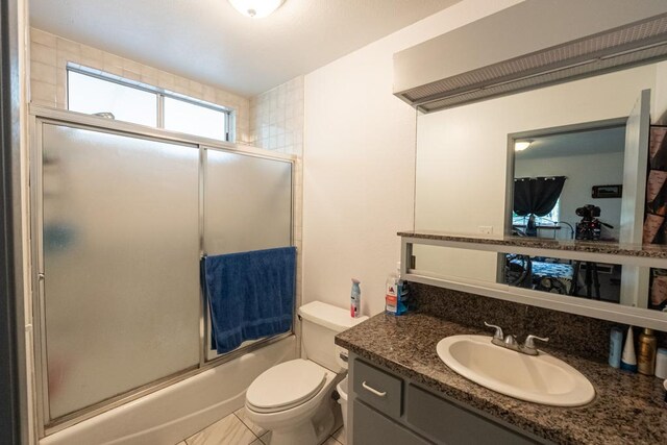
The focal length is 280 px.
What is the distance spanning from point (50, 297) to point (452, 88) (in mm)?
1984

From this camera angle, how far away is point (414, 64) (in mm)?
1177

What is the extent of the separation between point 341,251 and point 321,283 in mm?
320

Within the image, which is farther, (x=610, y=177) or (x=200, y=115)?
(x=200, y=115)

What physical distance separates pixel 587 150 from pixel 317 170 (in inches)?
58.3

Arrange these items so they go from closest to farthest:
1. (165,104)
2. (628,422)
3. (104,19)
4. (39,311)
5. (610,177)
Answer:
(628,422) → (610,177) → (39,311) → (104,19) → (165,104)

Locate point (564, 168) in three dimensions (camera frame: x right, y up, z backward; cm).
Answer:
(88, 21, -107)

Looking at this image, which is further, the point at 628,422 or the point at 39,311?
the point at 39,311

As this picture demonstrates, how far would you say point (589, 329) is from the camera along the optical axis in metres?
1.02

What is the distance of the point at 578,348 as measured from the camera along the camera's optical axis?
3.40ft

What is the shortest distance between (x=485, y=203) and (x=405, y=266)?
1.50ft

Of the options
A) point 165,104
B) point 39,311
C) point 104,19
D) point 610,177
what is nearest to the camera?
point 610,177

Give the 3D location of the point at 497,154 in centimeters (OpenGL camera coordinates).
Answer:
(72, 30, -123)

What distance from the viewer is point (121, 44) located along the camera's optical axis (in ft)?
5.66

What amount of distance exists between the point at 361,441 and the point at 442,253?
2.78ft

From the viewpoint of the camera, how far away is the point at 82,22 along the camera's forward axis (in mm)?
1532

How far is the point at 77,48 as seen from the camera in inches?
67.8

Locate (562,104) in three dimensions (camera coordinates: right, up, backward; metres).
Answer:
(0.89, 0.46, -1.09)

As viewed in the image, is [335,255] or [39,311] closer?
[39,311]

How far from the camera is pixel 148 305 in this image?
152 cm

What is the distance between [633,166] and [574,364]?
0.70 metres

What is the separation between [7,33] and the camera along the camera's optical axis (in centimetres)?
32

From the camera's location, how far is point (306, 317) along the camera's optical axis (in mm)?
1867
